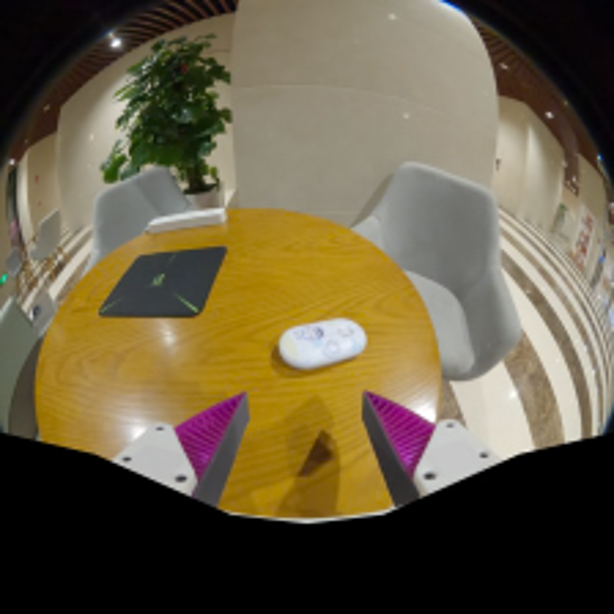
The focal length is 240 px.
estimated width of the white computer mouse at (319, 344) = 1.9 in
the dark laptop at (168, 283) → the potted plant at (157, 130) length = 57.1 in
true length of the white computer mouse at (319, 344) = 4.1 in
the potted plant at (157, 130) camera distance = 38.5 in
